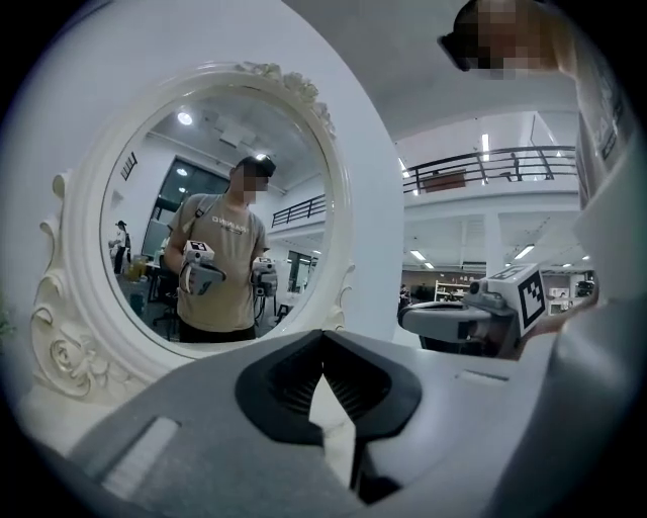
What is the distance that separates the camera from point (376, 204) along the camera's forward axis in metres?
0.624

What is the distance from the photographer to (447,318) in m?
0.134

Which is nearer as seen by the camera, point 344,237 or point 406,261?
point 344,237

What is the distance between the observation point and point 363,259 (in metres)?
0.537

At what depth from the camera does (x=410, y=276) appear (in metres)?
4.587

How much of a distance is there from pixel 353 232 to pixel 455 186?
128.68 inches

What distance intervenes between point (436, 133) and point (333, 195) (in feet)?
14.825

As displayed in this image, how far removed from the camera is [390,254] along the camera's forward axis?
75.2cm

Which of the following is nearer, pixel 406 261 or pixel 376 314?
pixel 376 314

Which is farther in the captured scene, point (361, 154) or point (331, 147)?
point (361, 154)

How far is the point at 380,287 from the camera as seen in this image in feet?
2.171

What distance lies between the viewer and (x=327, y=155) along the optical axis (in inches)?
15.29

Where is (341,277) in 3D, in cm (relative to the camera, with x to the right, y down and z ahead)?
(4.9, 5.7, 40.7)

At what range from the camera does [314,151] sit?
38.8 cm

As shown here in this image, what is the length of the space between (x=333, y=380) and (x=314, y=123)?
0.526m

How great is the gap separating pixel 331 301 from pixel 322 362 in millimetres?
287

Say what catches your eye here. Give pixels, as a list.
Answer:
- mirror (216,223)

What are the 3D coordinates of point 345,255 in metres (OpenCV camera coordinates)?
(0.061, -0.003, 0.415)
